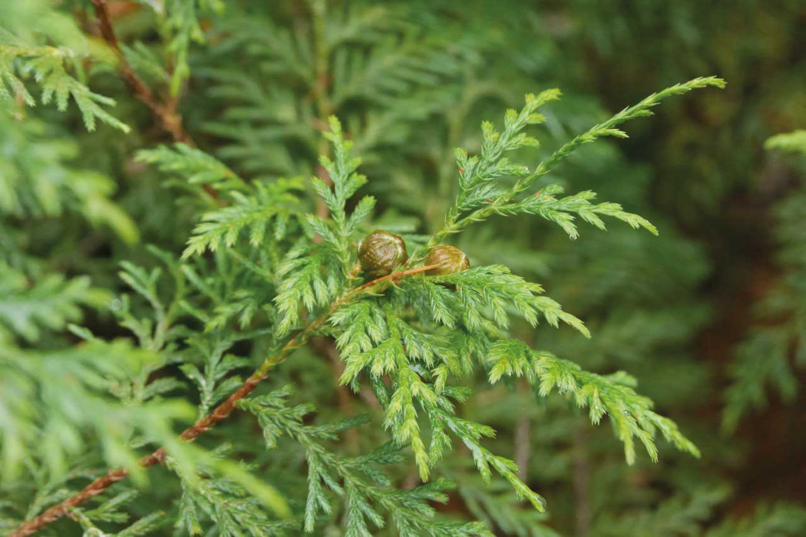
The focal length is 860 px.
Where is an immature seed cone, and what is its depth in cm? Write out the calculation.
Location: (381, 253)
Opposite edges: (360, 263), (405, 241)
Size in the image = sqrt((405 - 360)^2 + (263 - 241)^2) = 50 px
Physical size: about 1.1 cm
Distance = focal length * physical size / size in the image = 860 * 1.1 / 50 = 18.9 cm
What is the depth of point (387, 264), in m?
0.201
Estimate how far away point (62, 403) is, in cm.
15.4
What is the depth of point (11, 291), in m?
0.164
